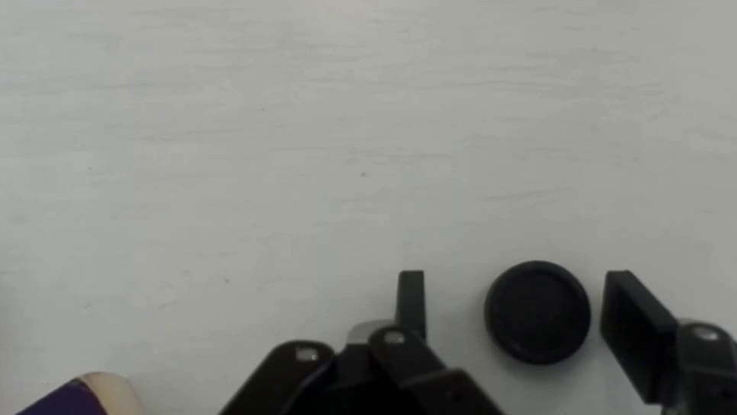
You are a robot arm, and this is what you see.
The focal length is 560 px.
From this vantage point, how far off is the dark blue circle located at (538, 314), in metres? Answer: About 0.162 m.
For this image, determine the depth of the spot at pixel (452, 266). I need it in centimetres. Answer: 17.3 cm or so.
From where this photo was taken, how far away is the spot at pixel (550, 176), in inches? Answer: About 7.0 in from the camera.
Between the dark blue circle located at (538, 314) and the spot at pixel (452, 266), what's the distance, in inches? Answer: ~1.2 in
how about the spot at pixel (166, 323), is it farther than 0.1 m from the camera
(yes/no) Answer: Yes
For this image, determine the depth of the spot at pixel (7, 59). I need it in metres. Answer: Maybe 0.195 m.
